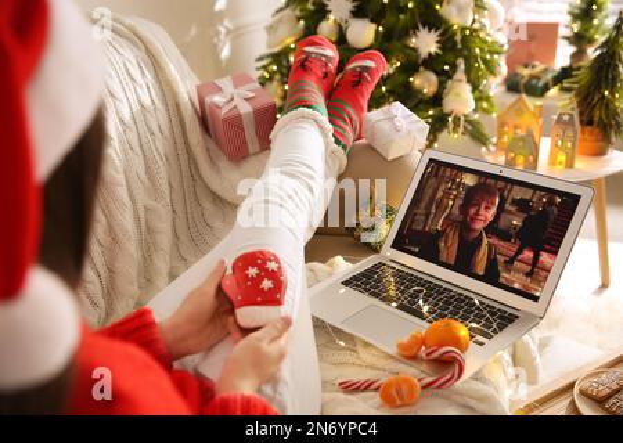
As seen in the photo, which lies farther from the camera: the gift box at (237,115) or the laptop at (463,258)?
the gift box
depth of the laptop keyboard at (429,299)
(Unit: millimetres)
around 1536 mm
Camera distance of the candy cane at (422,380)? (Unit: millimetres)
around 1347 mm
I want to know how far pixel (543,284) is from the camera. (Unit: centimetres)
around 149.1 cm
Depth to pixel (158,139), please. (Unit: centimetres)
around 186.9 cm
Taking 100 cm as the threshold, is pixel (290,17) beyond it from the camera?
yes
